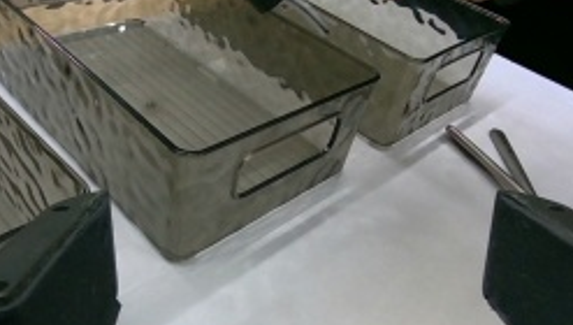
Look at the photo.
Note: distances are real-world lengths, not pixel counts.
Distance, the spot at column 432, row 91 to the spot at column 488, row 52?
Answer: Approximately 8.3 centimeters
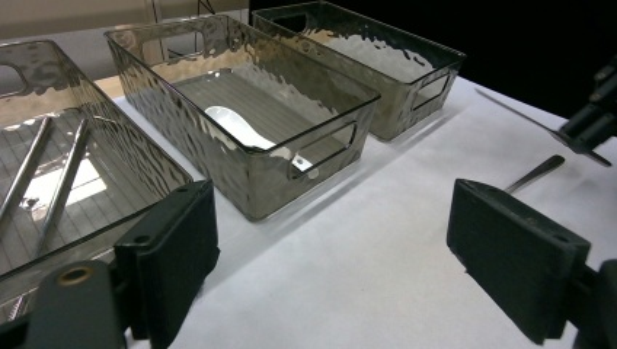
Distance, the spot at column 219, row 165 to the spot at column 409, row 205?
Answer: Approximately 17.9 centimeters
